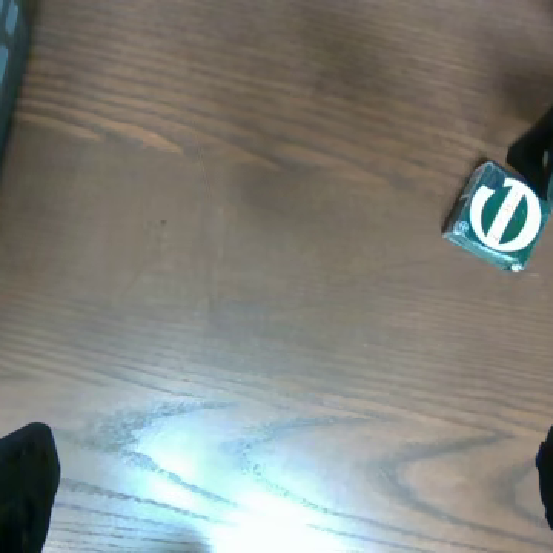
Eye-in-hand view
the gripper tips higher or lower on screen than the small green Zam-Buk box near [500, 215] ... Lower
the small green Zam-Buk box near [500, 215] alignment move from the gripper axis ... Right 16 centimetres / down 5 centimetres
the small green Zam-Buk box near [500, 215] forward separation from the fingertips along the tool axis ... 29 centimetres
